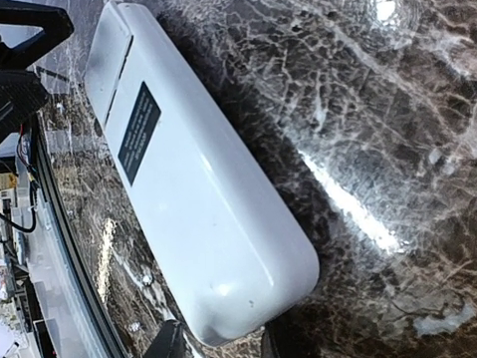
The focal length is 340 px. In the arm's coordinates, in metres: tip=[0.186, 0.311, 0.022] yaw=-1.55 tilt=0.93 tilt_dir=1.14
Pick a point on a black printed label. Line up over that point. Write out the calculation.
Black printed label: at (146, 113)
Going straight down, the gripper lands at: (223, 334)
Error right in the picture ≈ -0.034 m
Error up in the picture ≈ 0.066 m
Picture right, in the arm's axes = (cos(yaw), sin(yaw)) = (cos(-1.55), sin(-1.55)) = (0.021, -1.000)
Picture up, in the arm's axes = (-sin(yaw), cos(yaw)) = (1.000, 0.021)
Move = error right × picture right + error up × picture up = -0.034 × (0.021, -1.000) + 0.066 × (1.000, 0.021) = (0.065, 0.035) m
New position = tip + move = (0.186, 0.311) + (0.065, 0.035) = (0.251, 0.346) m
Distance to move = √(0.065² + 0.035²) = 0.074 m
Lined up before moving (within 0.02 m)? 0.074 ≥ 0.02, so no
